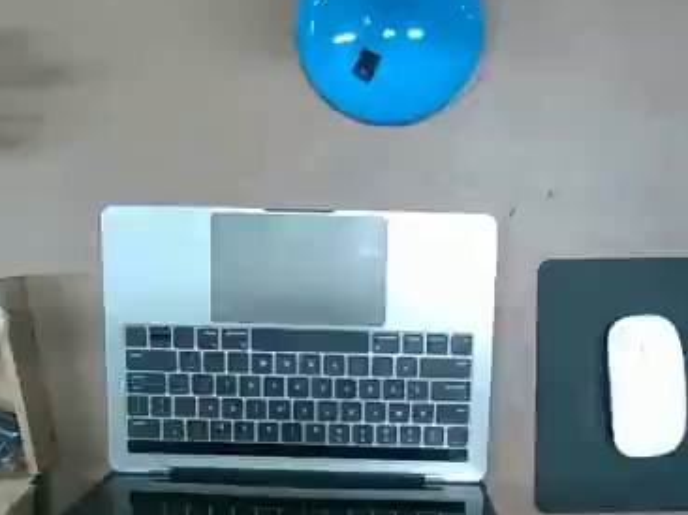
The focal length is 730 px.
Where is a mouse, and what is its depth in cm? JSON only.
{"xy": [649, 384], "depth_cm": 55.6}
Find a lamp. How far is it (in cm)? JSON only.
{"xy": [390, 34], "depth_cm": 53.7}
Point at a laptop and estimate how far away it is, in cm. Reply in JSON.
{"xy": [301, 371], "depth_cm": 57.5}
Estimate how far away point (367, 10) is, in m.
0.53
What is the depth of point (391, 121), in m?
0.54
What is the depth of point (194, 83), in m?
0.55
